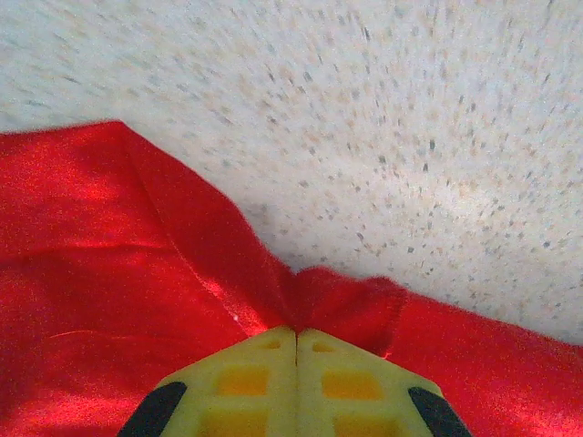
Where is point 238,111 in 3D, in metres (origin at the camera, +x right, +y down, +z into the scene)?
(-0.024, -0.048, 0.159)

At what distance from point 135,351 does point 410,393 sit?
0.123m

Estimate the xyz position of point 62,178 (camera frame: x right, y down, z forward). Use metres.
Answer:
(-0.096, -0.016, 0.146)

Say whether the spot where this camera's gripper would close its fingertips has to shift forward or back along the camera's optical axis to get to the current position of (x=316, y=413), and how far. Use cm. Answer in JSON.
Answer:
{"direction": "back", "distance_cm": 3.7}

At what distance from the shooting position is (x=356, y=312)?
147 mm

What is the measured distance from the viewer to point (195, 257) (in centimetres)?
14.6

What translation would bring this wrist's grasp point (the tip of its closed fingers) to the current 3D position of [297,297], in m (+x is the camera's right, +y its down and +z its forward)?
(0.001, -0.002, 0.054)

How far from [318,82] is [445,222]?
91 millimetres

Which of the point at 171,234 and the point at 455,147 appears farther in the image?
the point at 455,147

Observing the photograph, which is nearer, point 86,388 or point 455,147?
point 86,388

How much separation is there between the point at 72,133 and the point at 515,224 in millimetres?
210

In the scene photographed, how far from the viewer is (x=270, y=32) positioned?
16.2 centimetres

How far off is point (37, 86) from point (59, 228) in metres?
0.061

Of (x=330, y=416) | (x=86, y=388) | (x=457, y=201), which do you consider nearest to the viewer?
(x=330, y=416)

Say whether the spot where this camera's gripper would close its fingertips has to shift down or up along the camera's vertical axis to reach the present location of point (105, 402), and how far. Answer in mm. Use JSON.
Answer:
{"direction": "down", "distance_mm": 40}

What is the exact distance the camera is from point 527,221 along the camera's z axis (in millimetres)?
178

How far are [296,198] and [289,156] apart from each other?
0.78 inches

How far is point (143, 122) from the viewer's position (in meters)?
0.153

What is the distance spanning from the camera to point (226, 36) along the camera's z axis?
6.25 inches

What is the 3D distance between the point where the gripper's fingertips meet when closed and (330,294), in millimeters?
57

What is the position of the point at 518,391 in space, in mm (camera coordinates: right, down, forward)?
(100, 76, 155)

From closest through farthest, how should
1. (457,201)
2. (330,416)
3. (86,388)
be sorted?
(330,416)
(86,388)
(457,201)

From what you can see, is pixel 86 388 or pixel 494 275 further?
pixel 494 275

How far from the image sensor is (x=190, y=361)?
149 mm

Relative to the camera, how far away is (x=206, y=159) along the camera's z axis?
0.513 feet

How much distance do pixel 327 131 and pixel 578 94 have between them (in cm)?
13.7

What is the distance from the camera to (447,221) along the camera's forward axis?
0.563 feet
